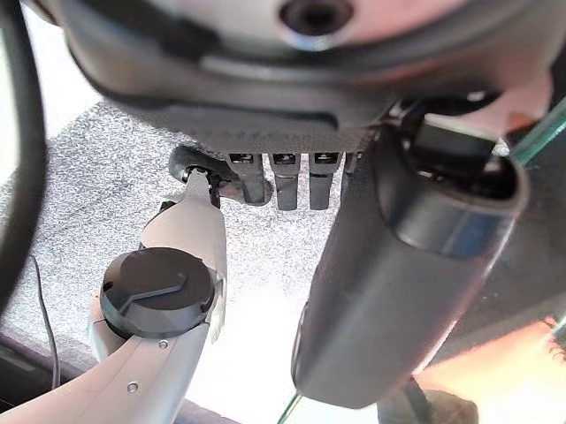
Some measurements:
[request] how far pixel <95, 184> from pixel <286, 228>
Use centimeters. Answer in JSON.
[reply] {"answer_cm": 42.5}
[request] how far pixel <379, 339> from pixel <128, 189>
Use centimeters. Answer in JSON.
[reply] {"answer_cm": 65.8}
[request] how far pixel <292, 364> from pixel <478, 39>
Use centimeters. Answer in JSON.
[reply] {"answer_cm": 11.2}
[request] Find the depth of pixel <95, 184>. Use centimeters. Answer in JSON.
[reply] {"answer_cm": 58.1}
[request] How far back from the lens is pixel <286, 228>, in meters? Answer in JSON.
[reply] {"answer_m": 0.636}
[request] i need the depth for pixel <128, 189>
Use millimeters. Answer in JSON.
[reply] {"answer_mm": 590}
